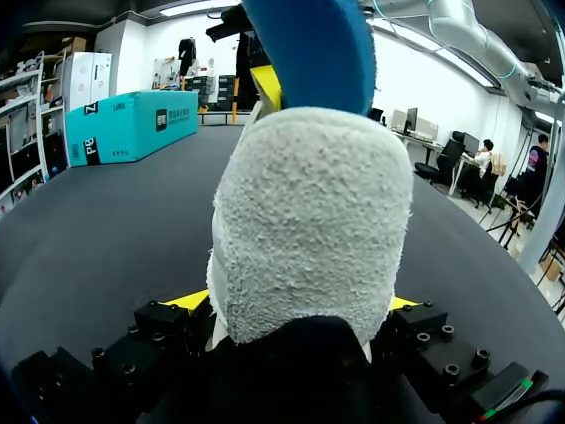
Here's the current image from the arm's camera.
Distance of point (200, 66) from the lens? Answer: 248 cm.
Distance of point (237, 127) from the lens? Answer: 85 cm.
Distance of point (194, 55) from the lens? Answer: 193 cm.
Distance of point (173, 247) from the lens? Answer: 17 cm.
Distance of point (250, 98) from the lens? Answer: 231 cm.
